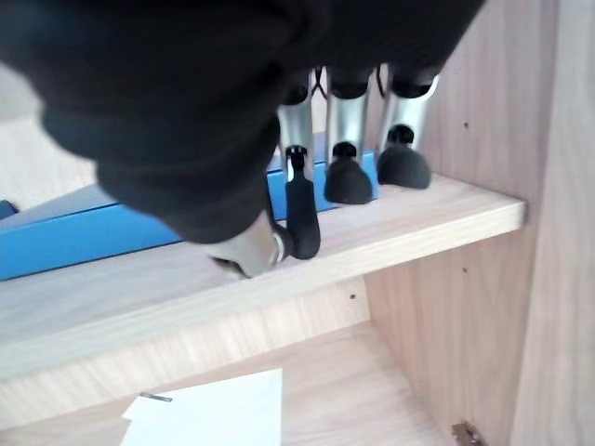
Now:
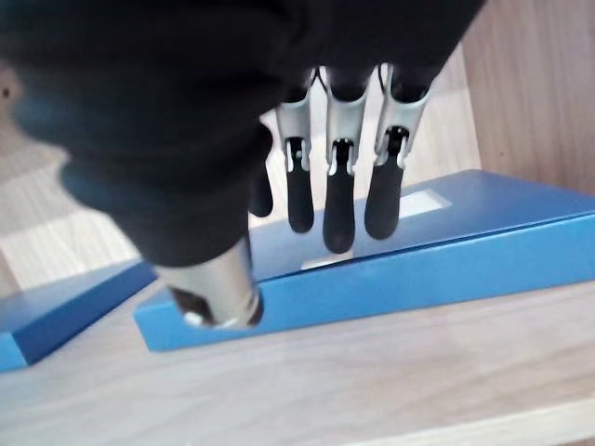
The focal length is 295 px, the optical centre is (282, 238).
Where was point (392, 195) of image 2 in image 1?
moved
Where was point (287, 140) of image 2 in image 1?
moved
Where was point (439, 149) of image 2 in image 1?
hidden
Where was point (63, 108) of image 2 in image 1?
on the gripper
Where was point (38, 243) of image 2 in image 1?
out of view
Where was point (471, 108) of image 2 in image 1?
hidden
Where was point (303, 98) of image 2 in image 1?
on the gripper
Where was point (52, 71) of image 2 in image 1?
on the gripper
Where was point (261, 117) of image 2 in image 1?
on the gripper
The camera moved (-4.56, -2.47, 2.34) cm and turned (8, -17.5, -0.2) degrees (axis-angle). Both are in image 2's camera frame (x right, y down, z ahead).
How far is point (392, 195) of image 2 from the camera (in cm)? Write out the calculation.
Match in image 1: it moved, so can't triangulate
Estimated depth ≈ 13.3 cm
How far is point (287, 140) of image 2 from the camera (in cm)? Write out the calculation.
Match in image 1: it moved, so can't triangulate
Estimated depth ≈ 14.0 cm
